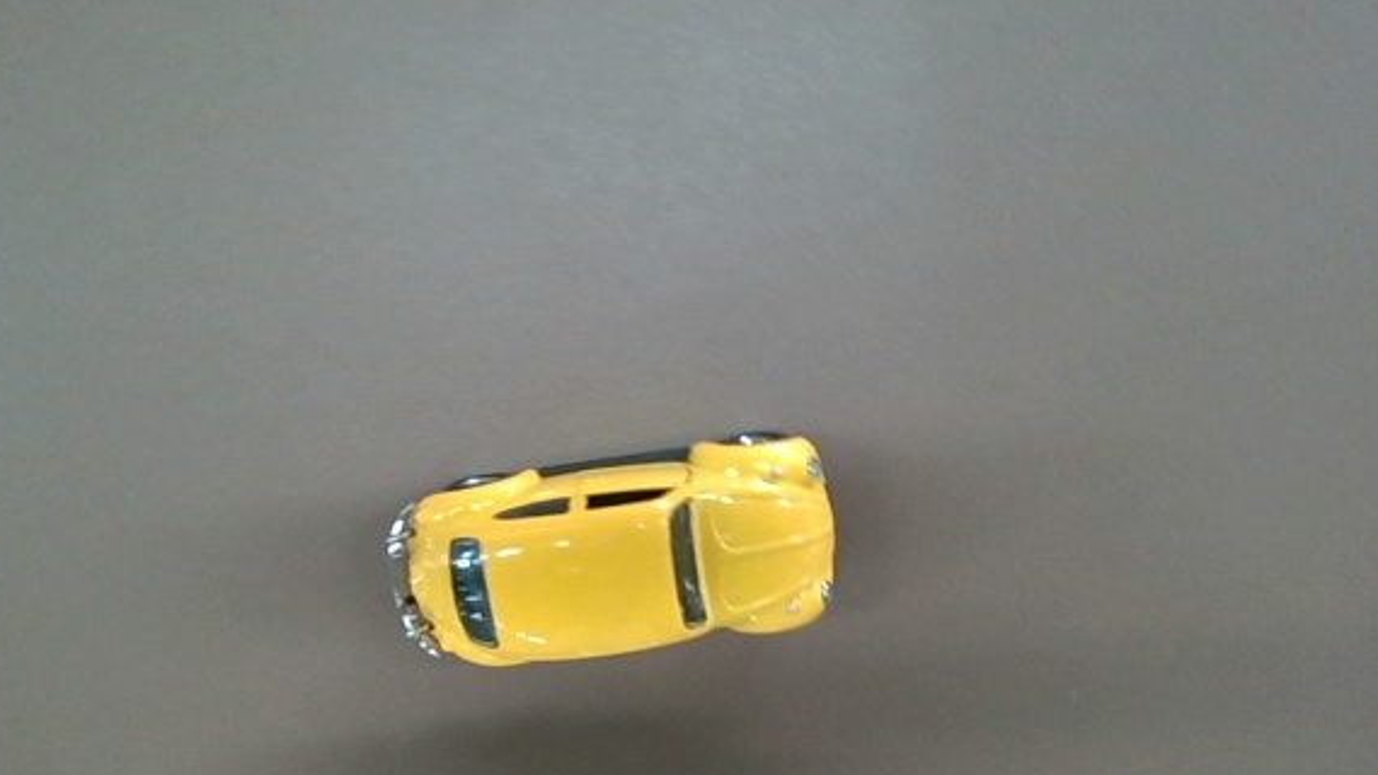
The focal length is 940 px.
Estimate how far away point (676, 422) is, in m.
0.237
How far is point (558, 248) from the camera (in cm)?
22.8
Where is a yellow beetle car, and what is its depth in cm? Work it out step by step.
Pixel: (592, 558)
Edge pixels: (599, 461), (626, 650)
Size in pixels = √((626 − 599)² + (650 − 461)²) = 191 px
Real size ≈ 4.6 cm
Distance = focal length × real size / size in pixels = 940 × 4.6 / 191 = 22.6 cm
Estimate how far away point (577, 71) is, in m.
0.220
